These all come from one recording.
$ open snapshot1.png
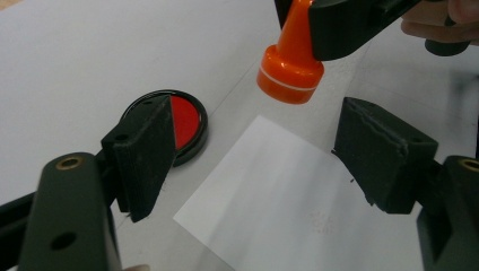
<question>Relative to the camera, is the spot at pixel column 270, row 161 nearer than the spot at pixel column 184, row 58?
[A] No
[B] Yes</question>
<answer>[B] Yes</answer>
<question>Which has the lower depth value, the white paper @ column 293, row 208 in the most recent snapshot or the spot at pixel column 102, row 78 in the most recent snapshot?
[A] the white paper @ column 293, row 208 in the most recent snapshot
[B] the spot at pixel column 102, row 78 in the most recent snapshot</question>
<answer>[A] the white paper @ column 293, row 208 in the most recent snapshot</answer>
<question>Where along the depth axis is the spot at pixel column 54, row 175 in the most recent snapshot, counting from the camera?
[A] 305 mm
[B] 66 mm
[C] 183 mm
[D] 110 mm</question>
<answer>[B] 66 mm</answer>
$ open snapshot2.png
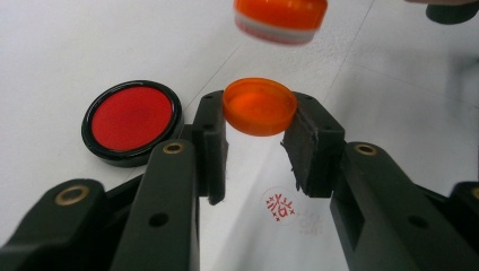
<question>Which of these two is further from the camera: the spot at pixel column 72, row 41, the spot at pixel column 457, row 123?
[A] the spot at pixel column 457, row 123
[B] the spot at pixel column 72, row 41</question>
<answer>[B] the spot at pixel column 72, row 41</answer>
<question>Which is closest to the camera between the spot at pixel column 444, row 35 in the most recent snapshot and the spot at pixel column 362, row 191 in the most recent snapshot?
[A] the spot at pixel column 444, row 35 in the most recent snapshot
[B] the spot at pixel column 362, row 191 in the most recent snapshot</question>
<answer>[B] the spot at pixel column 362, row 191 in the most recent snapshot</answer>
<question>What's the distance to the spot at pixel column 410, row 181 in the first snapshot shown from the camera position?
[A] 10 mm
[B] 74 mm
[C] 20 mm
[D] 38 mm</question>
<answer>[B] 74 mm</answer>
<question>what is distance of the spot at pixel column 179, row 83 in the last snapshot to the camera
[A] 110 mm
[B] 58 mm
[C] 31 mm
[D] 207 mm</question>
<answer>[D] 207 mm</answer>
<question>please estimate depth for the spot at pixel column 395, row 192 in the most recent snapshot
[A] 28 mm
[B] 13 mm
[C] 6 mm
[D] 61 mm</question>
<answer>[D] 61 mm</answer>
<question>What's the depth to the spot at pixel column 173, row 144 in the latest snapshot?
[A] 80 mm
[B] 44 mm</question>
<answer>[A] 80 mm</answer>
